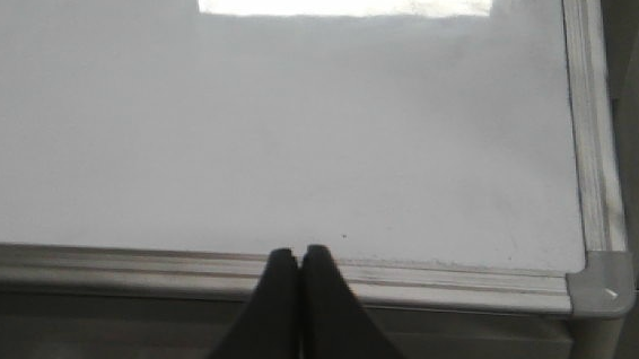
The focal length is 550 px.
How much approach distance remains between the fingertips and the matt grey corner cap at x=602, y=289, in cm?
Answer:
12.0 cm
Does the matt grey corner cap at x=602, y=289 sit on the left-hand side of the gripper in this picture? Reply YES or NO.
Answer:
NO
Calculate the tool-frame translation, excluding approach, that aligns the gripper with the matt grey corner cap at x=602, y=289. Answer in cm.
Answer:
right: 14.3 cm; down: 8.7 cm
